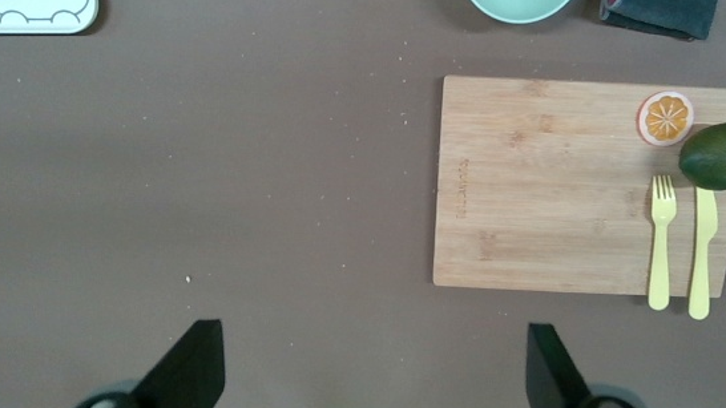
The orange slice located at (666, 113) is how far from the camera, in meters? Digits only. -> 0.530
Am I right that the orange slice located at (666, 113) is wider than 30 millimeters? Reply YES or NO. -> YES
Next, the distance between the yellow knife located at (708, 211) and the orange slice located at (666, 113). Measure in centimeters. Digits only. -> 12.0
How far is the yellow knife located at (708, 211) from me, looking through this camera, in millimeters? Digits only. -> 550
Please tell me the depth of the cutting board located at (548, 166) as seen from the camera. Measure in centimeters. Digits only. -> 55.0
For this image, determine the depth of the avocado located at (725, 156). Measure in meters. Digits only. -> 0.486
